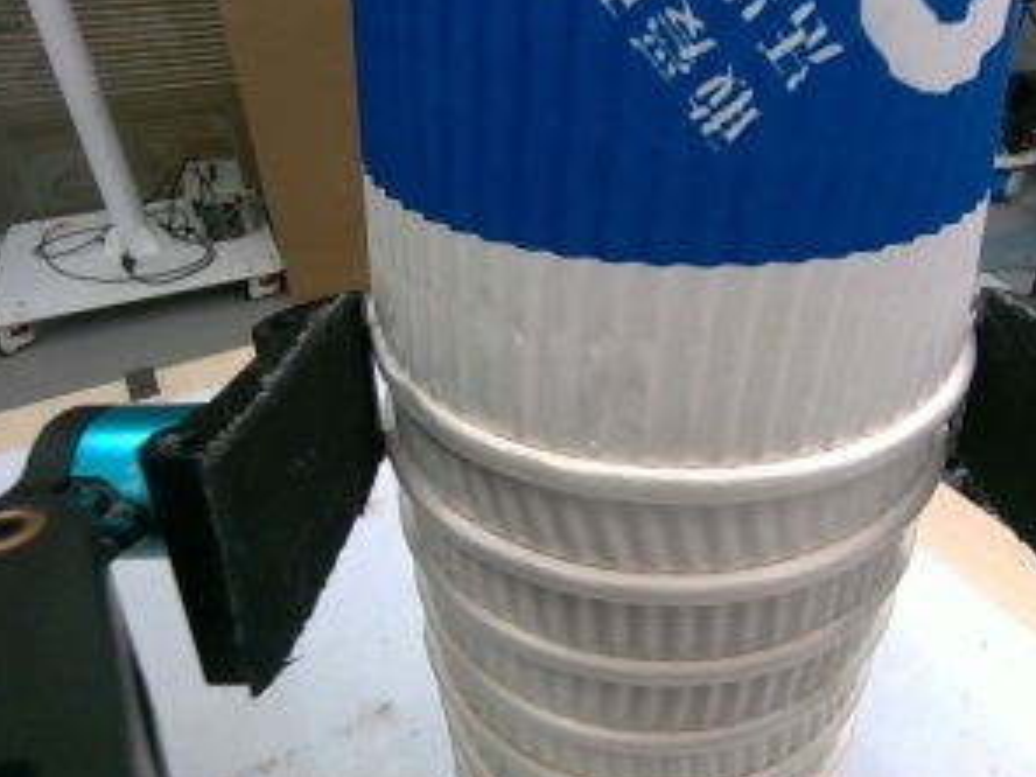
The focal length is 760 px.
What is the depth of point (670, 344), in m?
0.063
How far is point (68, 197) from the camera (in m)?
2.110
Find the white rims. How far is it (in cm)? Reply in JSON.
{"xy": [673, 537], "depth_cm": 7.2}
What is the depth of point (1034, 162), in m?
2.821
